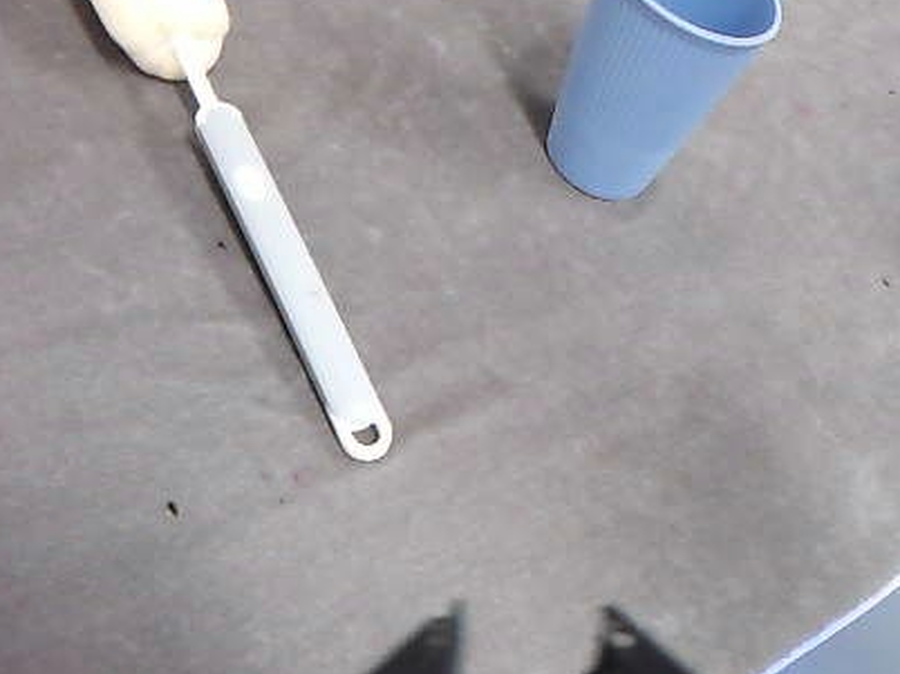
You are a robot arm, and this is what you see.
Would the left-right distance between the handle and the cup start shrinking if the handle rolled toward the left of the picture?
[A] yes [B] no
[B]
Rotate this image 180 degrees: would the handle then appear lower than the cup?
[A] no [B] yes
[A]
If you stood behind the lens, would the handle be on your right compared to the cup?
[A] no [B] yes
[A]
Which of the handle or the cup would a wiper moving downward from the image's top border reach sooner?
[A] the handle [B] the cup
[B]
